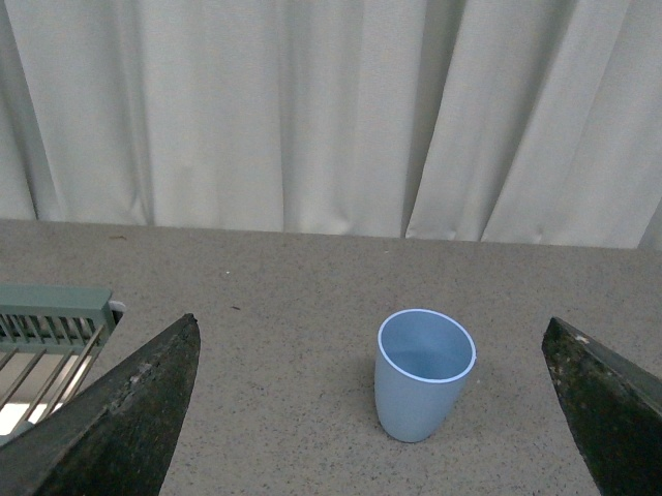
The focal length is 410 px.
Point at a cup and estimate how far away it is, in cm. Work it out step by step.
Location: (426, 353)
Edges: (420, 440), (428, 310)
Size in the image = √((428 - 420)² + (440 - 310)²) = 130 px
Actual size ≈ 11.4 cm
Distance from the camera = focal length × actual size / size in the image = 410 × 11.4 / 130 = 36.0 cm
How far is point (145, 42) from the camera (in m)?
0.514
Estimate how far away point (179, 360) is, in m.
0.086
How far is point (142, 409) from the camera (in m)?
0.074
